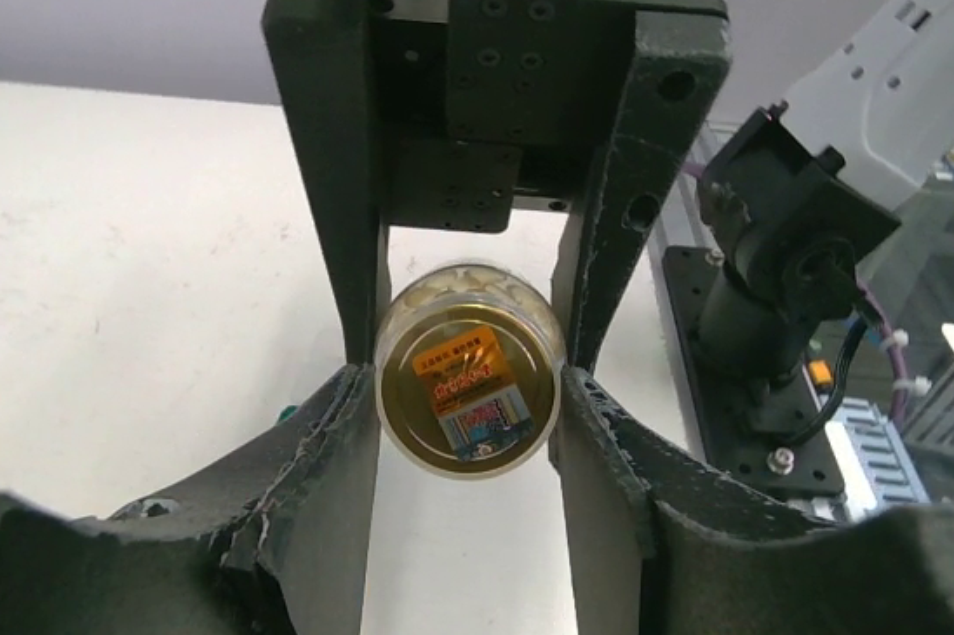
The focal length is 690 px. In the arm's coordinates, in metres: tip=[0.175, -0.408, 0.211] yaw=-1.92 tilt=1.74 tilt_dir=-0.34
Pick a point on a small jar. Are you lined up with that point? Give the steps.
Small jar: at (470, 341)
Where the gripper would land if it went straight down: (469, 383)
Offset right in the picture: about -0.001 m
Offset up in the picture: about 0.002 m
Picture right, in the arm's axes = (cos(yaw), sin(yaw)) = (cos(-1.92), sin(-1.92)) = (-0.342, -0.940)
Picture up, in the arm's axes = (-sin(yaw), cos(yaw)) = (0.940, -0.342)
Move = offset right * picture right + offset up * picture up = -0.001 * (-0.342, -0.940) + 0.002 * (0.940, -0.342) = (0.002, 0.000) m
Target = tip + move = (0.175, -0.408) + (0.002, 0.000) = (0.177, -0.408) m
Distance to move = sqrt(0.002^2 + 0.000^2) = 0.002 m
Lined up (within 0.02 m)? 0.002 < 0.02, so yes
